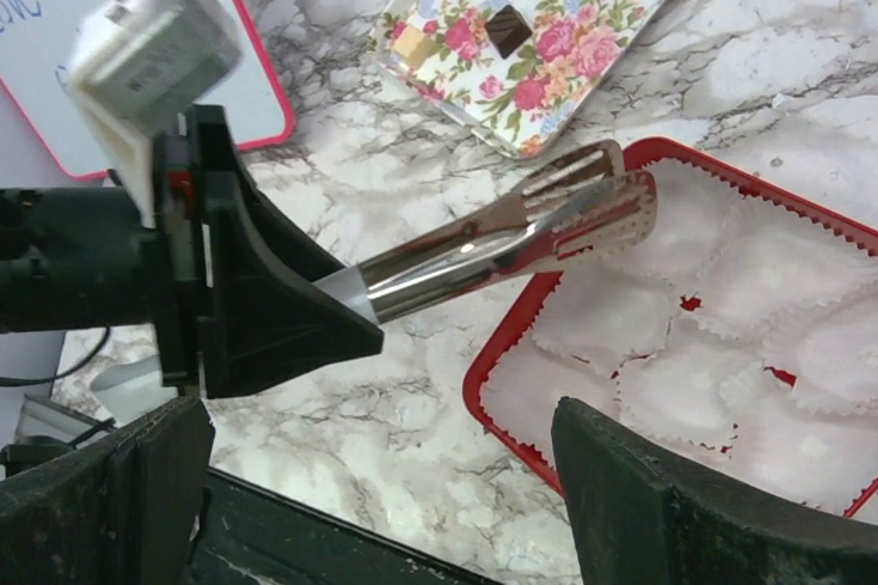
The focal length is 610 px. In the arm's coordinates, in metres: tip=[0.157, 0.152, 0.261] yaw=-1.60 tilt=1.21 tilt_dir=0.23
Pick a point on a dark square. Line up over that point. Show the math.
Dark square: pixel (509, 30)
Where the gripper would land: (640, 458)
Offset right in the picture: about -0.056 m
Offset up in the picture: about 0.309 m
Picture right, in the arm's axes = (cos(yaw), sin(yaw)) = (cos(-1.60), sin(-1.60)) = (-0.029, -1.000)
Picture up, in the arm's axes = (-sin(yaw), cos(yaw)) = (1.000, -0.029)
Move = offset right * picture right + offset up * picture up = -0.056 * (-0.029, -1.000) + 0.309 * (1.000, -0.029) = (0.311, 0.047) m
Target = tip + move = (0.157, 0.152) + (0.311, 0.047) = (0.468, 0.199) m
Distance to move = sqrt(0.311^2 + 0.047^2) = 0.315 m
Lined up before the move (within 0.02 m)? 0.315 >= 0.02, so no
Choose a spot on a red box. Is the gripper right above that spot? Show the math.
Red box: pixel (651, 149)
Where the gripper would land: (640, 458)
Offset right in the picture: about 0.034 m
Offset up in the picture: about 0.161 m
Picture right, in the arm's axes = (cos(yaw), sin(yaw)) = (cos(-1.60), sin(-1.60)) = (-0.029, -1.000)
Picture up, in the arm's axes = (-sin(yaw), cos(yaw)) = (1.000, -0.029)
Move = offset right * picture right + offset up * picture up = 0.034 * (-0.029, -1.000) + 0.161 * (1.000, -0.029) = (0.160, -0.039) m
Target = tip + move = (0.157, 0.152) + (0.160, -0.039) = (0.317, 0.113) m
Distance to move = sqrt(0.160^2 + (-0.039)^2) = 0.165 m
Lined up (within 0.02 m)? 0.165 >= 0.02, so no
